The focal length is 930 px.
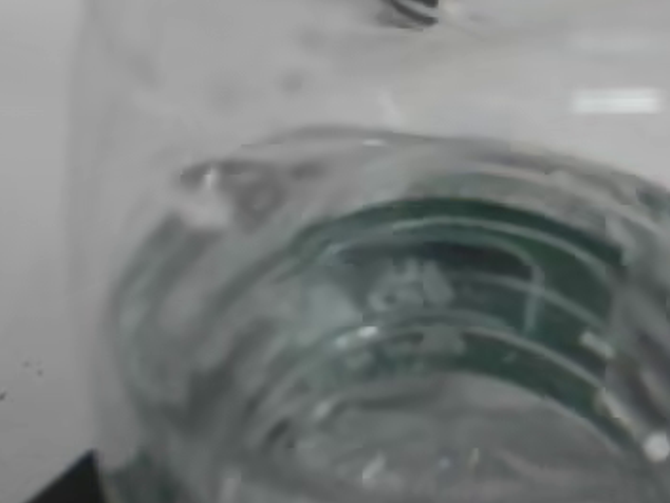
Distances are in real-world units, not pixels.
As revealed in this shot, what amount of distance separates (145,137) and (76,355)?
8.7 centimetres

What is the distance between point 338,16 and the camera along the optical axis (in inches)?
13.18

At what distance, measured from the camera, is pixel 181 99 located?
0.293 meters

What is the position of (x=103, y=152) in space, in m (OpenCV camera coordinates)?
(-0.065, -0.028, 0.271)

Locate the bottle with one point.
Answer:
(500, 348)

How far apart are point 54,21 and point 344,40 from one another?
0.104 meters

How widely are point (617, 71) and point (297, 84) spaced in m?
0.109

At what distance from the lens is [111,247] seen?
23.7 centimetres

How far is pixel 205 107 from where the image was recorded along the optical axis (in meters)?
0.289

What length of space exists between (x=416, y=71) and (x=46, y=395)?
0.162 metres

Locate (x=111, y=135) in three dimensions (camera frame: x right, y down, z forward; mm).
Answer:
(-65, -34, 278)

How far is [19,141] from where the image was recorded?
276 mm

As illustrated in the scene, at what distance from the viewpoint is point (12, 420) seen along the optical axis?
196 millimetres

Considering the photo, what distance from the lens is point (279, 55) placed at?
314mm

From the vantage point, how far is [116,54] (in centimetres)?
31.6
